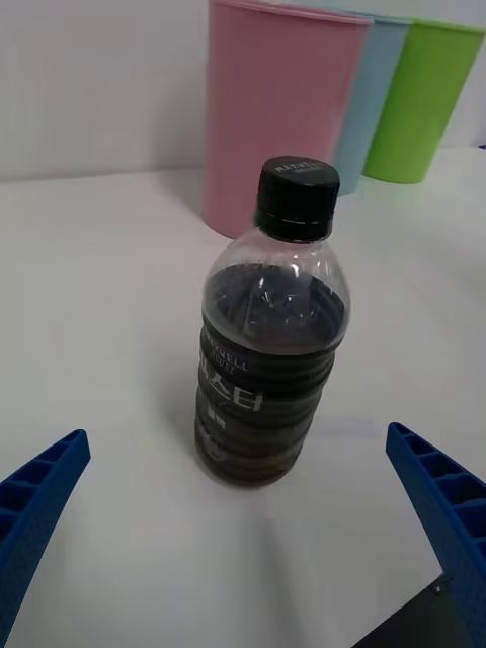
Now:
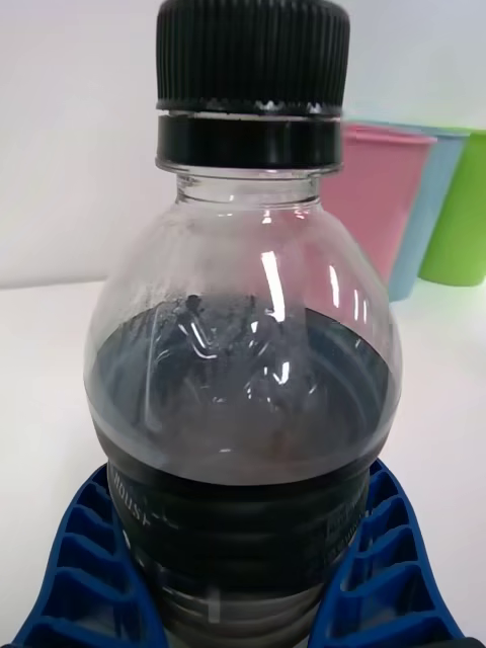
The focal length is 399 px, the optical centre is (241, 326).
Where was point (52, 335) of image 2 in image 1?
[16, 227]
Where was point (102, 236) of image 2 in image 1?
[54, 131]
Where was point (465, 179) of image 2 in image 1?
[408, 73]
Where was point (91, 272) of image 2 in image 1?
[46, 170]
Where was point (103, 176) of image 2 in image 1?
[48, 64]
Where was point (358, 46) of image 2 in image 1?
out of view
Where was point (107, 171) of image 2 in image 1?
[52, 58]
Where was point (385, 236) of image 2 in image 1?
[323, 120]
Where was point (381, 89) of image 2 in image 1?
out of view
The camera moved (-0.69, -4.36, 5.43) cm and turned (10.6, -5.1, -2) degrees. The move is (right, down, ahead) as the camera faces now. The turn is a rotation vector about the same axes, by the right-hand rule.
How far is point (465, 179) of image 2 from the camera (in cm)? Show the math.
Match in image 1: (408, 73)
Lens distortion: small
Corrected for the turn = (408, 73) rotated by (-10.6, 5.1, 2) degrees = (441, 165)
Disparity in x = 441 − 465 = -24 px
Pixels from centre = 441 − 241 = 200 px
Depth = (focal length × move right − pixels from centre × move ahead) ÷ disparity = (399 × (-0.69) − 200 × 5.43) ÷ (-24) = (-275.31 − 1086) ÷ (-24) = -1361.31 ÷ (-24) = 56.7 cm
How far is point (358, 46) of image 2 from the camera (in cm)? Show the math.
Match in image 1: out of view, so can't triangulate
Estimated depth ≈ 53.2 cm
